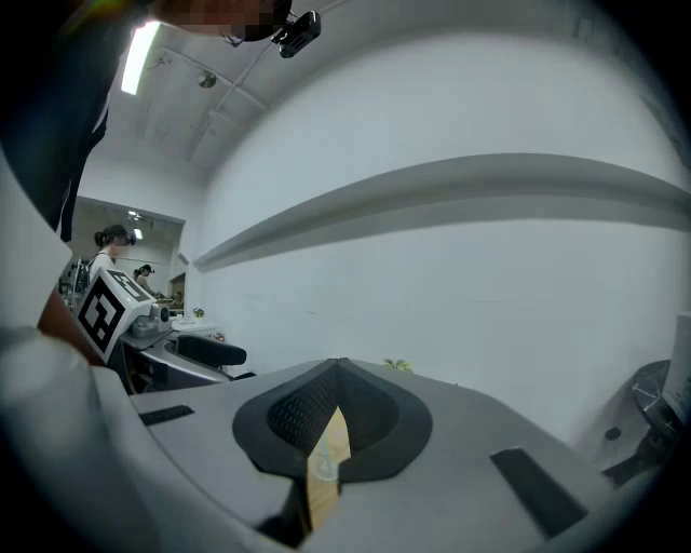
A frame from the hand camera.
The spot at pixel (393, 332) — depth?
A. 110.1 centimeters
B. 59.0 centimeters
Answer: B
Which is the far one, the spot at pixel (251, 284) or the spot at pixel (429, 245)?
A. the spot at pixel (251, 284)
B. the spot at pixel (429, 245)
Answer: A
Tell me how far into the scene the spot at pixel (321, 284) sits, measured from the camera.
A. 77.5 centimeters
B. 16.7 centimeters
C. 46.5 centimeters
D. 27.9 centimeters
Answer: A
From where the camera is, is the spot at pixel (365, 148) the more distant one compared to the spot at pixel (321, 139)?
A. No
B. Yes
Answer: A
How much distance separates the camera from the spot at pixel (484, 335)?
A. 94.8 centimeters
B. 208.4 centimeters
C. 43.1 centimeters
D. 19.6 centimeters
Answer: C
